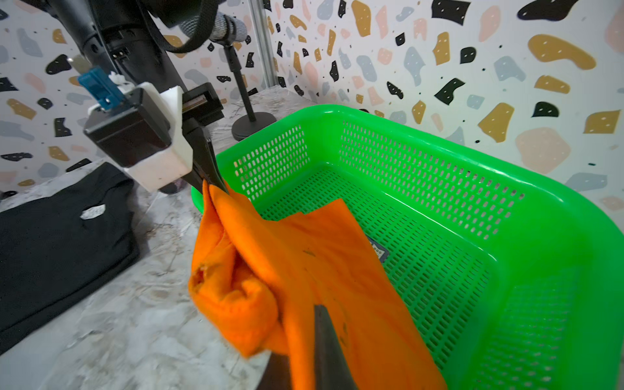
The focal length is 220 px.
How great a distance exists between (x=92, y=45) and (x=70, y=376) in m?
0.309

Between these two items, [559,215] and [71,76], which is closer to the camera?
[559,215]

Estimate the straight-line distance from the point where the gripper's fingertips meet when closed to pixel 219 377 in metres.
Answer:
0.193

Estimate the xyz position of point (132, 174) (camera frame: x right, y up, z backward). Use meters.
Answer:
(-0.095, 0.010, -0.118)

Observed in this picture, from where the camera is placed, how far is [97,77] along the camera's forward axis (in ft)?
0.320

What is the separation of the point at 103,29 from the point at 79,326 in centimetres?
31.2

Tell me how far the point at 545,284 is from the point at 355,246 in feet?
0.580

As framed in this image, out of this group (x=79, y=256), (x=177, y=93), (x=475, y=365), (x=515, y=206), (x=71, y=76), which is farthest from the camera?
(x=71, y=76)

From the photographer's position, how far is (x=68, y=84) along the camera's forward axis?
0.488 meters

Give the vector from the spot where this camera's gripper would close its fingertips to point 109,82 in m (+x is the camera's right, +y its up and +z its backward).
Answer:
(-0.094, 0.099, -0.007)

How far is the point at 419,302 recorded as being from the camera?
0.241 m

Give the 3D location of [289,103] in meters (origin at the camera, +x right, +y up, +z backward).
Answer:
(-0.052, 0.241, -0.624)

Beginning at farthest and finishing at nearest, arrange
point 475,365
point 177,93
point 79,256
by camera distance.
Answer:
point 79,256 → point 475,365 → point 177,93

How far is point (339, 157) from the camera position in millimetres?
377

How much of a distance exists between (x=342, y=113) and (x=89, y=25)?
0.280 metres

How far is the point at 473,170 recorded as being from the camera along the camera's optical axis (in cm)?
24.3

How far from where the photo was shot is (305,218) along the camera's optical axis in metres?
0.305

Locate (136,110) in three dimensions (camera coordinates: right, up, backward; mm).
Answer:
(-80, 36, -101)

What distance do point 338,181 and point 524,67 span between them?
27.7 cm

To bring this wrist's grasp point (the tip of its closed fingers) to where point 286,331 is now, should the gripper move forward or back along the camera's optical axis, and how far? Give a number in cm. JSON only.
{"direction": "back", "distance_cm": 1.8}

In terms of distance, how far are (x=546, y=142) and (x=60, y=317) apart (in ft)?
2.196

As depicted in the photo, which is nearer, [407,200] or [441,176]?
[441,176]

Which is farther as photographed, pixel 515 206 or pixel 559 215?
pixel 515 206

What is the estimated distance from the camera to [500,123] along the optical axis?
32.4cm

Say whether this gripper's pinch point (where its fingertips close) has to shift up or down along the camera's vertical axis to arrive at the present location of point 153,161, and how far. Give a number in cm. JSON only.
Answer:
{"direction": "up", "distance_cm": 6.7}

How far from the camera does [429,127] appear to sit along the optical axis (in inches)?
16.21

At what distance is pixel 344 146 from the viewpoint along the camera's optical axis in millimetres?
362
